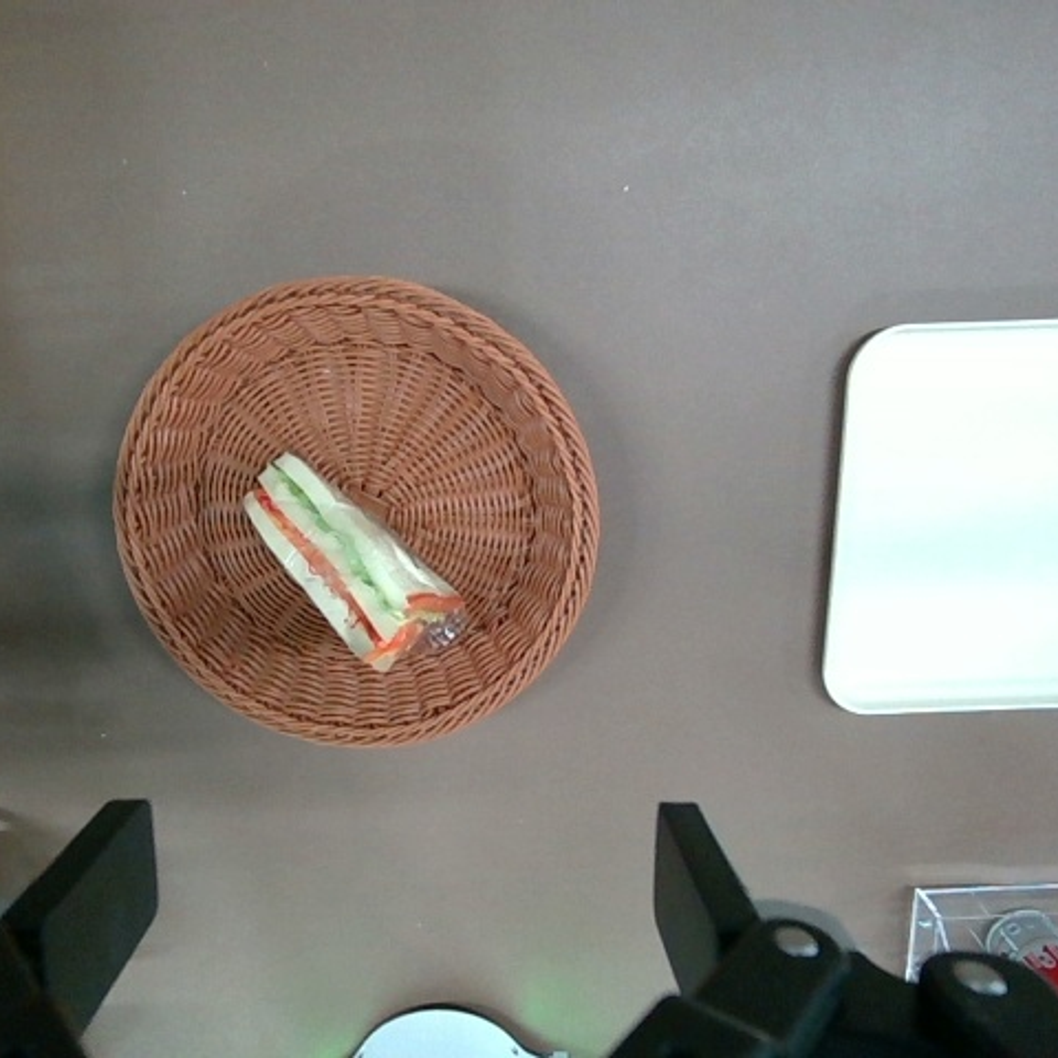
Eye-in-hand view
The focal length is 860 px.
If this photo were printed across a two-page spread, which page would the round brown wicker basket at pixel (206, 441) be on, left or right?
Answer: Left.
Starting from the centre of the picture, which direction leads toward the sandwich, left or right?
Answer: Left.
